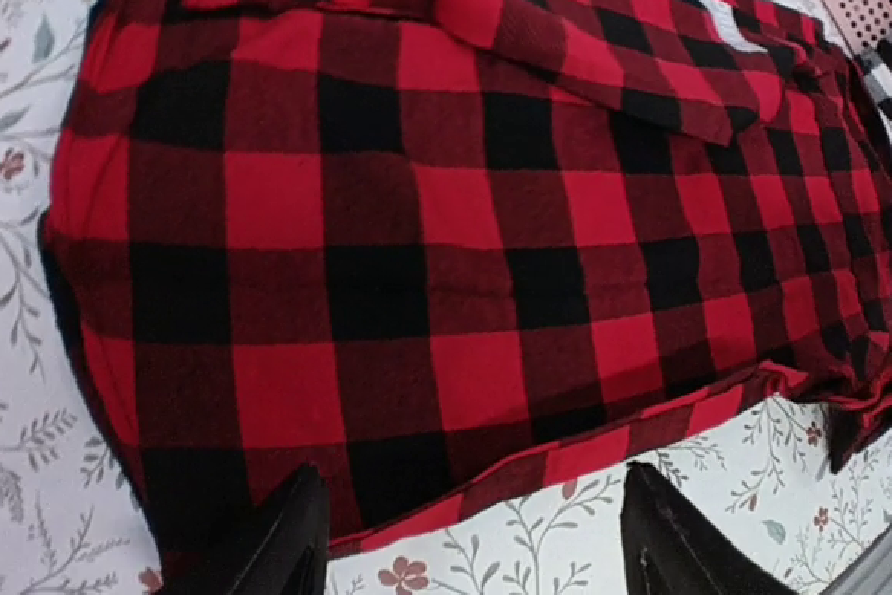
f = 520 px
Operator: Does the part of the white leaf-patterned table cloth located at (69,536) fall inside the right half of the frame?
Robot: No
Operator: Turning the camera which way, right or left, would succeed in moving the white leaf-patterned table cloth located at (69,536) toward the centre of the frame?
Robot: Left
